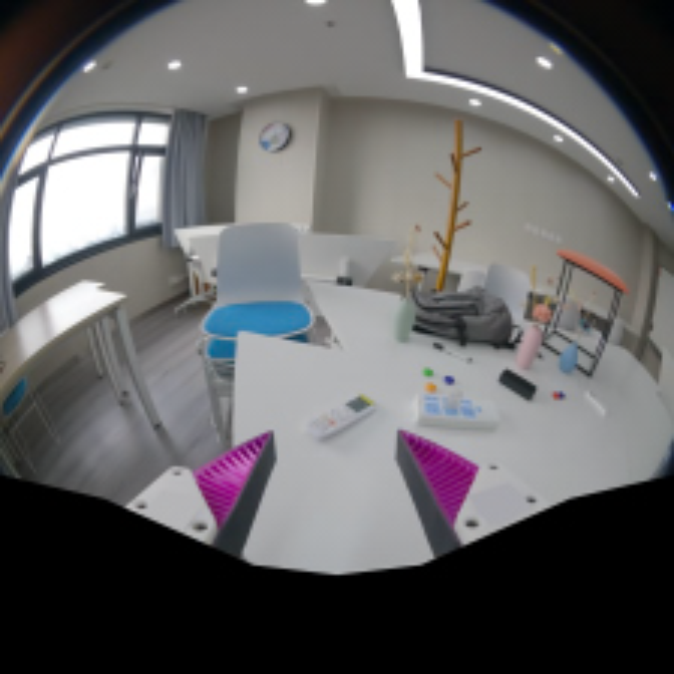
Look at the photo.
range to the spot at (368, 299) (metres) ... 1.26
the spot at (173, 449) depth value (metres) ... 1.19
camera-to-gray backpack @ (452, 311) distance (metres) ... 0.91
the white table @ (332, 513) distance to camera (metres) ... 0.35
more remote of the blue seat @ (260, 302) and the spot at (191, 260) ... spot at (191, 260)
